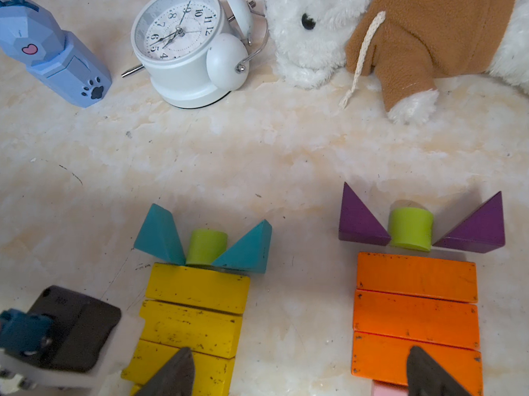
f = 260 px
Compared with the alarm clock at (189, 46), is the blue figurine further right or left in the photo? left
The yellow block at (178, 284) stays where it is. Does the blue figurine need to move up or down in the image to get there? down
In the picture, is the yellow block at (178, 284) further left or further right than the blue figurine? right
